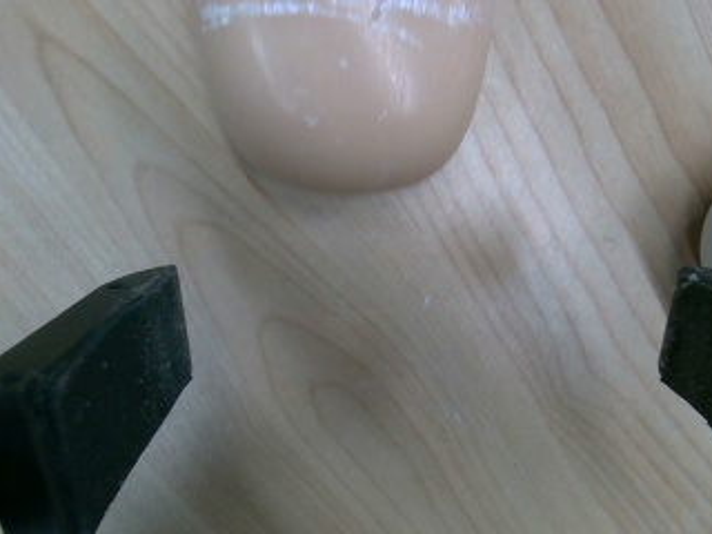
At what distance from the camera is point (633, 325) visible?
129 millimetres

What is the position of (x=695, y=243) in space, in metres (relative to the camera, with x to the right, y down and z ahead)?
(0.093, -0.006, 0.125)

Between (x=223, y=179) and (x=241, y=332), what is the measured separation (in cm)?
3.7

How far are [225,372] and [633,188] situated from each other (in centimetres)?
11.4

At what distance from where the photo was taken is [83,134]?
0.356ft

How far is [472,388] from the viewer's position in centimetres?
12.9

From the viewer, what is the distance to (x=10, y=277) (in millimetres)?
114

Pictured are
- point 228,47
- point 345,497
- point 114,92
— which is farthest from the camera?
point 345,497

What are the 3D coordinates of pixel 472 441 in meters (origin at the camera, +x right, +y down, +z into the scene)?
(0.033, 0.049, 0.132)

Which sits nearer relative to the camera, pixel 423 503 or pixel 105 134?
pixel 105 134

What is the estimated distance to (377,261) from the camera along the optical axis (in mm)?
119

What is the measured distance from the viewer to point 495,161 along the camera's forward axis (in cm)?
11.6

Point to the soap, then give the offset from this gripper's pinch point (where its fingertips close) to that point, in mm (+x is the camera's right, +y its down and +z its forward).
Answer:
(343, 94), offset (-21, -37, -25)

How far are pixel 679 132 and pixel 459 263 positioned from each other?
0.067m

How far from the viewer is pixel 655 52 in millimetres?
114

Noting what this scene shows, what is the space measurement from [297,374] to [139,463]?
45mm

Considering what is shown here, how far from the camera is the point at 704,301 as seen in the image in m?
0.070

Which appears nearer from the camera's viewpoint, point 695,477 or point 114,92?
point 114,92
